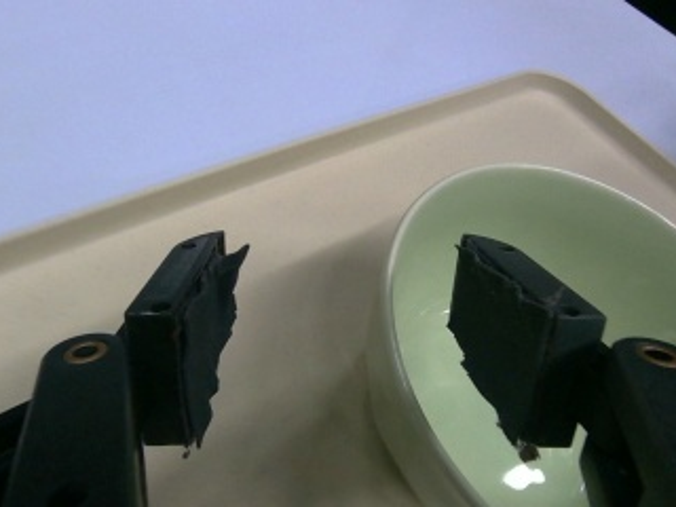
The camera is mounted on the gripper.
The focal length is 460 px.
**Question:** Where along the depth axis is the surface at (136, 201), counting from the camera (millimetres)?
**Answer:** 166mm

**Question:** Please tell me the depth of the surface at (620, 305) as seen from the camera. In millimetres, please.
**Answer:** 175mm

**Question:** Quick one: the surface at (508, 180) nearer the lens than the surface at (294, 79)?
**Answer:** yes

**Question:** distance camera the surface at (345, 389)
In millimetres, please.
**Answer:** 162mm

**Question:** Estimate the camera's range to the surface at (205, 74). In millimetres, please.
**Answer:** 235mm

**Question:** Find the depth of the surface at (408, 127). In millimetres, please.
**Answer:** 246mm

